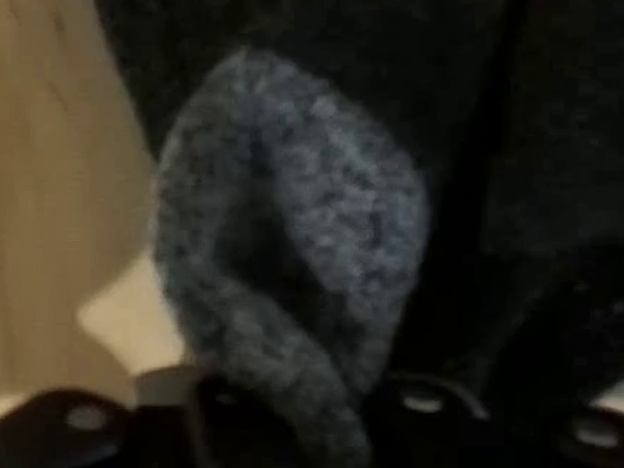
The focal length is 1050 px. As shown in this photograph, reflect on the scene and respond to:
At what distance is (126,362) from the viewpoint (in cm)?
20.2

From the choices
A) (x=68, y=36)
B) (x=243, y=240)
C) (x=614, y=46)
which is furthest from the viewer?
(x=68, y=36)

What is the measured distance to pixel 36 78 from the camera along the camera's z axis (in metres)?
0.213

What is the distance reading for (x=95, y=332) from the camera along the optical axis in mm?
204

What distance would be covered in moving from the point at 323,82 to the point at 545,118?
0.145ft

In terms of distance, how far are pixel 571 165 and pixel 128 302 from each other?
0.085 m

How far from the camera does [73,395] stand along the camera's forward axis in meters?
0.119

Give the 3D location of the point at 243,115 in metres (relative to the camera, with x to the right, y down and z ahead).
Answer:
(-0.009, -0.016, 0.140)

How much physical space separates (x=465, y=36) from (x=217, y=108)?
0.044m

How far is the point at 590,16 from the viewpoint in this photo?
0.175 meters

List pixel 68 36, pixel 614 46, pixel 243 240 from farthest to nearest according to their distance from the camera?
pixel 68 36
pixel 614 46
pixel 243 240

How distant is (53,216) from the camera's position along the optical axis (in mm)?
208

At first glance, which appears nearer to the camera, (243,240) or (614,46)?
(243,240)

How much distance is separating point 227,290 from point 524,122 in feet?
0.200

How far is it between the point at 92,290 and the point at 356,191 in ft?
0.279

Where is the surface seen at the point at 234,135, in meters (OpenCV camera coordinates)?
(-0.010, -0.013, 0.139)

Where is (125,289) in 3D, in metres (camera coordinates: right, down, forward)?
(-0.037, 0.011, 0.205)

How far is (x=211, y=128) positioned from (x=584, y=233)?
6.1 cm

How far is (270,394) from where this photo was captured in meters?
0.129

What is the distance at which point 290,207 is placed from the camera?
139 millimetres

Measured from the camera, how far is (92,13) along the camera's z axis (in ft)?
0.708
